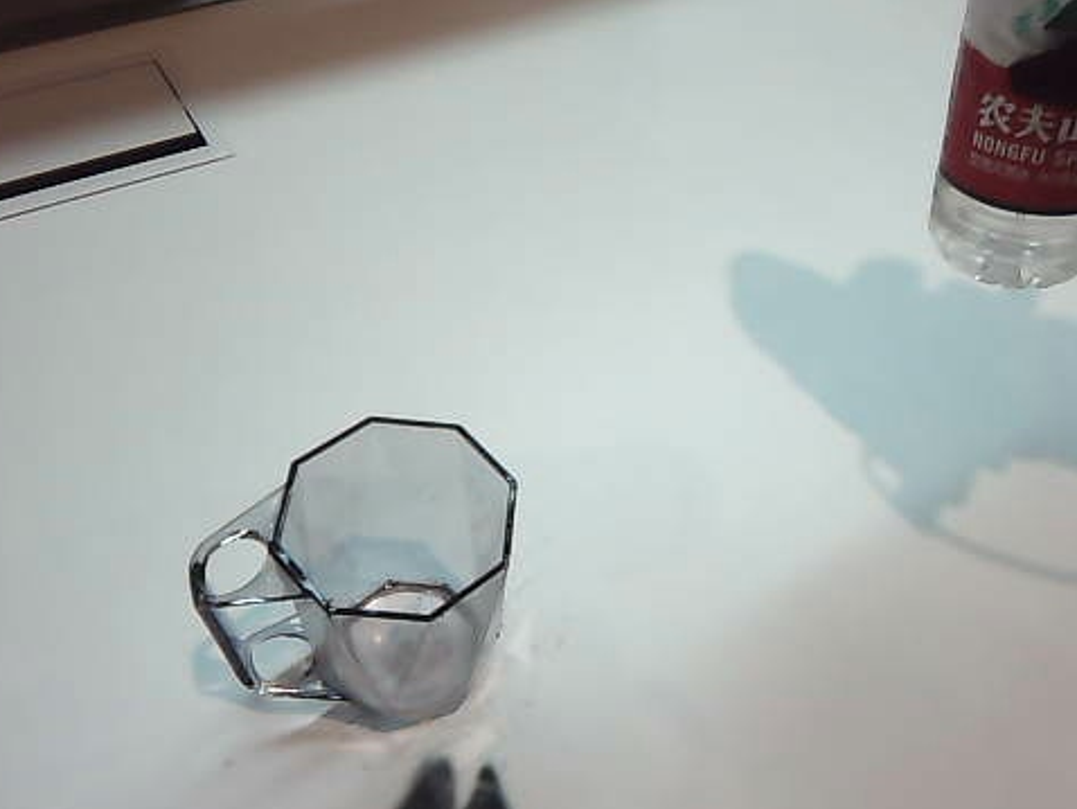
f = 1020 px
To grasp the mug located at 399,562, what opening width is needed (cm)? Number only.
9.8

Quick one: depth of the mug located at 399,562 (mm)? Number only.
422

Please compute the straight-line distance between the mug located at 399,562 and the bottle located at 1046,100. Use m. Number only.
0.290

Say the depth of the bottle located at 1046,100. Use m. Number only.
0.324

